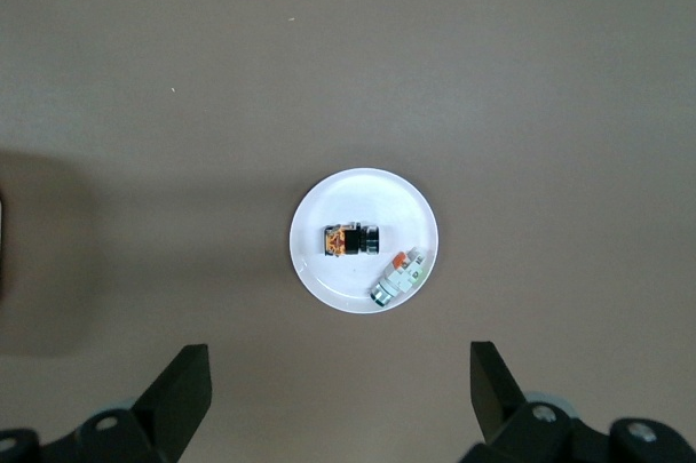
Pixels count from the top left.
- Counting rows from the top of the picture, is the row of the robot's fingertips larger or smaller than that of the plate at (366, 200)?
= larger
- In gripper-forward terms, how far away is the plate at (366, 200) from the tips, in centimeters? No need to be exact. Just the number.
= 40
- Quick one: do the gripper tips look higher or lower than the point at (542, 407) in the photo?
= higher
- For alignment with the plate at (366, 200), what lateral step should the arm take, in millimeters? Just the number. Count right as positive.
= 12
